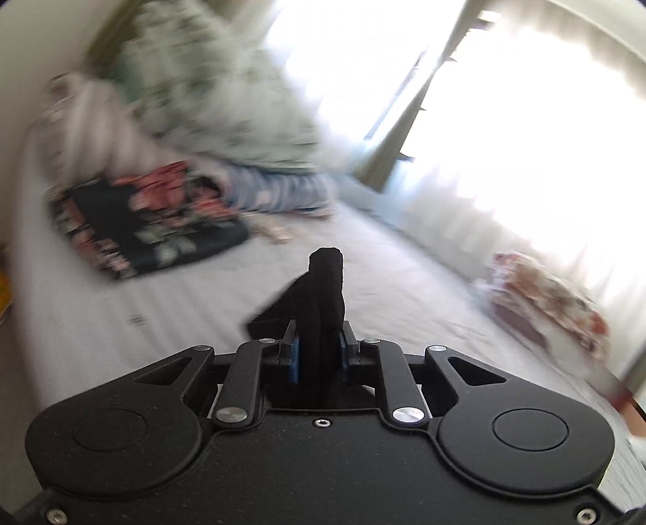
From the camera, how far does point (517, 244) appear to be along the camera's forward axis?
1463mm

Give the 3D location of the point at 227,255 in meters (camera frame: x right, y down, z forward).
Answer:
(-0.136, 0.002, 0.416)

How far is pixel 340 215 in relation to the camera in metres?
1.27

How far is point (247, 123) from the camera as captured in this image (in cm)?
45.9

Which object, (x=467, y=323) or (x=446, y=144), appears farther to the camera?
(x=446, y=144)

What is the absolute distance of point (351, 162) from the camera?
1.76 metres

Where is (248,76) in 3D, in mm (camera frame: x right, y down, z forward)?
(-122, -291, 422)

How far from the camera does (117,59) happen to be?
473 mm

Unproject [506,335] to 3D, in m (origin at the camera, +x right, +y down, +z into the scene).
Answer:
(0.705, 0.314, 0.969)

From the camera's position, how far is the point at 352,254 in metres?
0.80

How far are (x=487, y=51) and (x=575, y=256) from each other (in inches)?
56.29

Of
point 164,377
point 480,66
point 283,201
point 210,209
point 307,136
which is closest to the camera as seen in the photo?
point 164,377

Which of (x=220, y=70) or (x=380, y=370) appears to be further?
(x=220, y=70)

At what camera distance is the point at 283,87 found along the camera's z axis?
0.59m

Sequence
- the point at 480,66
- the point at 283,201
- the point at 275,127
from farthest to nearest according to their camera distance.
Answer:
the point at 480,66 → the point at 283,201 → the point at 275,127

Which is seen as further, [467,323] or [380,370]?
[467,323]

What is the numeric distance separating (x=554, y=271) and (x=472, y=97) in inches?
45.90

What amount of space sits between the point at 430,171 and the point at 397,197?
26.6 cm

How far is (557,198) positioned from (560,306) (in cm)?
72.1

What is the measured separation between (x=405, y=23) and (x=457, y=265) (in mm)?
1491

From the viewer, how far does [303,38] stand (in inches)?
36.49

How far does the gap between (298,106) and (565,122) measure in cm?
174.2

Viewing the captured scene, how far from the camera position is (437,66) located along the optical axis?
149.9cm
